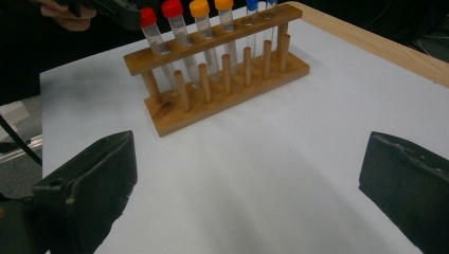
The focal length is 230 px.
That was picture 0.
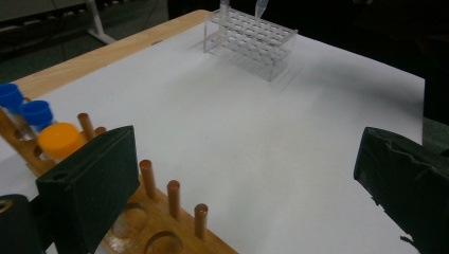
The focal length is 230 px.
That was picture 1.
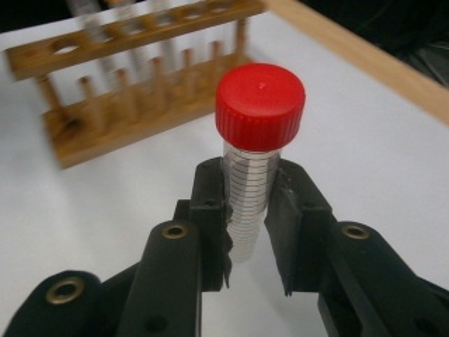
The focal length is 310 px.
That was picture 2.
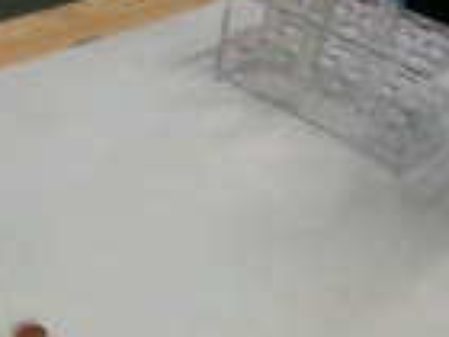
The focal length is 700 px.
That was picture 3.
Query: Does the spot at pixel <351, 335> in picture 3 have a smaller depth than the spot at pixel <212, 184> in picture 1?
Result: No.
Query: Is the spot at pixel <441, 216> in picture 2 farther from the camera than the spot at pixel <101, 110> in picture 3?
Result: No.
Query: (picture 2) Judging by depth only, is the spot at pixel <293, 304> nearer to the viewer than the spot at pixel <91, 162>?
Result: Yes.
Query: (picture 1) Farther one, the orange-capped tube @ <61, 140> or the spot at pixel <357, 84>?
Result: The spot at pixel <357, 84>.
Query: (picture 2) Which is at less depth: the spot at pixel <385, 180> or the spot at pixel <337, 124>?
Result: The spot at pixel <385, 180>.
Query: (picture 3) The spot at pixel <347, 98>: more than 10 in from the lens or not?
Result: Yes.
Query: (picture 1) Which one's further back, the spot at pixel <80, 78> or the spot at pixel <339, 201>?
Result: The spot at pixel <80, 78>.
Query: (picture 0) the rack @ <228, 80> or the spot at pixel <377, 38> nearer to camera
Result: The rack @ <228, 80>.
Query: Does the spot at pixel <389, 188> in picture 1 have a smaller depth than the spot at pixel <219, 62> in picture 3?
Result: Yes.
